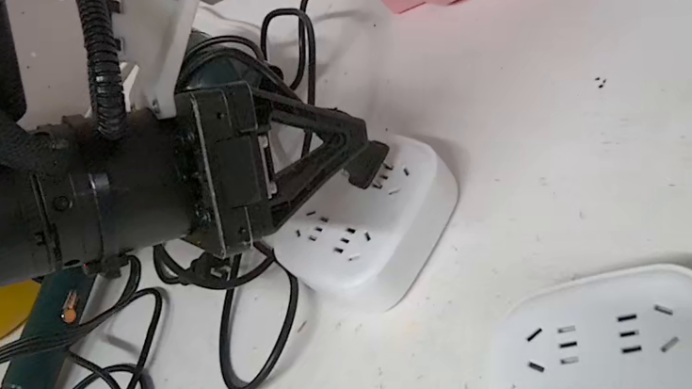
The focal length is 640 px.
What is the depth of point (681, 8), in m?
0.363
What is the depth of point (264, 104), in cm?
29.3
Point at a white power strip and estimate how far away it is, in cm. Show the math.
Location: (358, 240)
Edges: (314, 289), (441, 162)
Size in pixels = sqrt((441 - 314)**2 + (289 - 162)**2) = 180 px
True size ~ 9.6 cm
Depth = focal length * true size / size in pixels = 640 * 9.6 / 180 = 34.1 cm
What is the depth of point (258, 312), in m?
0.411
